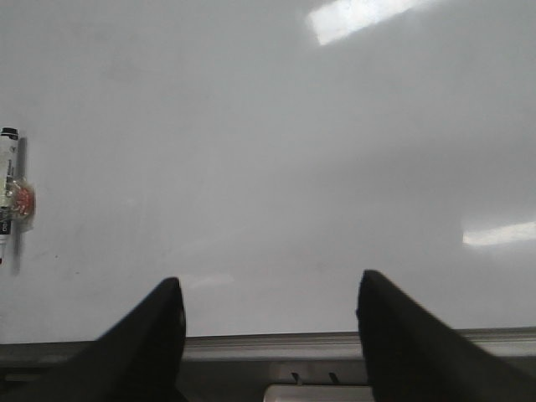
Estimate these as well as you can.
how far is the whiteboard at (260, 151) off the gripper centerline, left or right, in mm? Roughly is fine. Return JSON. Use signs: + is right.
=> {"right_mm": -7}
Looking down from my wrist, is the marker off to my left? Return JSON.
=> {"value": true}
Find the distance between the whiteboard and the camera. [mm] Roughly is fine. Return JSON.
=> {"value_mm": 332}
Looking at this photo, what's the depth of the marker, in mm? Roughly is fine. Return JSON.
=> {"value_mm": 430}
